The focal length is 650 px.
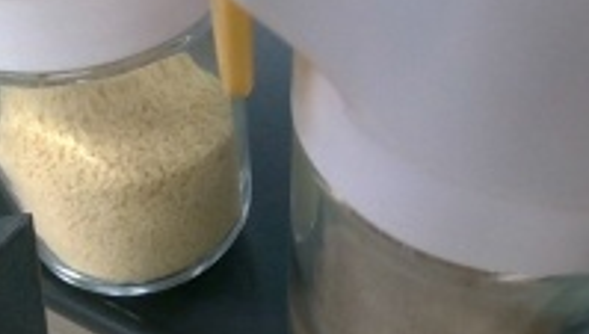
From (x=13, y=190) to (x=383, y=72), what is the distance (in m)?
0.11

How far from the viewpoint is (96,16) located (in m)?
0.11

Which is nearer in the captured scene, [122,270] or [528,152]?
[528,152]

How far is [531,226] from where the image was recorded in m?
0.09

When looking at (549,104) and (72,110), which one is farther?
(72,110)

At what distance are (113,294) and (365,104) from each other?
0.11 metres

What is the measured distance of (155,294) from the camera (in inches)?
6.66

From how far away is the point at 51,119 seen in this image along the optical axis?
0.408 feet

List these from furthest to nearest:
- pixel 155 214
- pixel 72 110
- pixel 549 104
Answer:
pixel 155 214, pixel 72 110, pixel 549 104

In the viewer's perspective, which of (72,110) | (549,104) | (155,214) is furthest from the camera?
(155,214)

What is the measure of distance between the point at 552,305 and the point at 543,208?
0.079 ft

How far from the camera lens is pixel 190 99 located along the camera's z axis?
13.4 cm

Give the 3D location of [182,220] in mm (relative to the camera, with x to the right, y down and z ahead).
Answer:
(-27, 13, 153)

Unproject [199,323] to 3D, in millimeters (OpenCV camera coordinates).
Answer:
(-24, 40, 164)

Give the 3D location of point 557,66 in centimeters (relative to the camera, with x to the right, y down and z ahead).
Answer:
(2.7, -1.0, 6.7)

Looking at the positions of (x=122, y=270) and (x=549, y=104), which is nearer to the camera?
(x=549, y=104)

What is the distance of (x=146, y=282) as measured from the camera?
0.540ft

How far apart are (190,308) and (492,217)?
0.10m

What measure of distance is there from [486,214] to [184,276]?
10.3 cm

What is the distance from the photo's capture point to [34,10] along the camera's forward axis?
10.6 centimetres

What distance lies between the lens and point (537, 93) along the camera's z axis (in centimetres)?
7.0

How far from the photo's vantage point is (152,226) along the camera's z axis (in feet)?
0.49

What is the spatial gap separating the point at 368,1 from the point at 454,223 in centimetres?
3.4
